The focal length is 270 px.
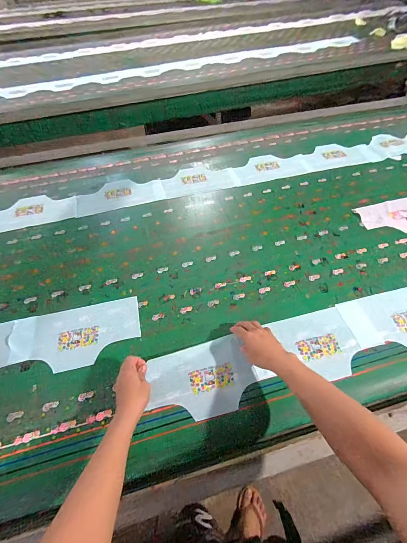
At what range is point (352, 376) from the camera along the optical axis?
630 mm

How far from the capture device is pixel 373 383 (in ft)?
2.049

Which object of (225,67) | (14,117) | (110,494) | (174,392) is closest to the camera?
(110,494)

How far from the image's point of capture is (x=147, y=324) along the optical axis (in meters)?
0.724

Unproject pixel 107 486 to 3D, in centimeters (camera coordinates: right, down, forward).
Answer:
(-14.5, 32.4, 41.4)

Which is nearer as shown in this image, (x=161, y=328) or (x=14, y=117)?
(x=161, y=328)

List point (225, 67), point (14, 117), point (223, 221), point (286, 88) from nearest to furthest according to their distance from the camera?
point (223, 221) → point (14, 117) → point (225, 67) → point (286, 88)

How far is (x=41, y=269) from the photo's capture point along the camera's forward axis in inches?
32.60

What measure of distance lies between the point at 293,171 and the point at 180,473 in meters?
1.032

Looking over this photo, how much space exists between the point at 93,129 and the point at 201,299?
143.3cm

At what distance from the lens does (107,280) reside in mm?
808

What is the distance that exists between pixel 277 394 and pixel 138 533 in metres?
0.412

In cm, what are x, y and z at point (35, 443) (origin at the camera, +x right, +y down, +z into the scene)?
(-35.1, 35.8, 57.2)

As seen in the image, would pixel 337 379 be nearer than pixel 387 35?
Yes

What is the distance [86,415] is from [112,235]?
533 millimetres

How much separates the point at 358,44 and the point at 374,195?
4.744 feet

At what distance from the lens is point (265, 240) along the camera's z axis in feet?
2.886

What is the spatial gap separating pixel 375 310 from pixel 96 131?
5.640 feet

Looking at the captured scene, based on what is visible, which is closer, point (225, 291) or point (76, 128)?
point (225, 291)

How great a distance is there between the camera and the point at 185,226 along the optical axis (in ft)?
3.044

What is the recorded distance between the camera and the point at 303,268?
808mm

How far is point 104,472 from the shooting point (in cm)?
42.4

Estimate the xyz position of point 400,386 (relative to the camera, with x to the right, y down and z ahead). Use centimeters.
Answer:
(44.8, 26.2, 62.1)
